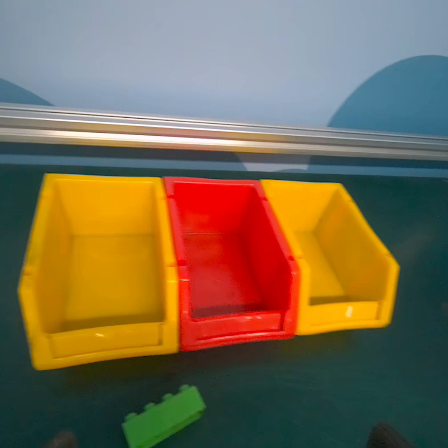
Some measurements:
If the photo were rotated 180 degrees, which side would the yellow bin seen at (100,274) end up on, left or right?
right

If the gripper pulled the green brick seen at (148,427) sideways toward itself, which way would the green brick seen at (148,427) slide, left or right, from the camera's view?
right

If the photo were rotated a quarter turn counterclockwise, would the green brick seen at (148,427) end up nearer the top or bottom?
bottom

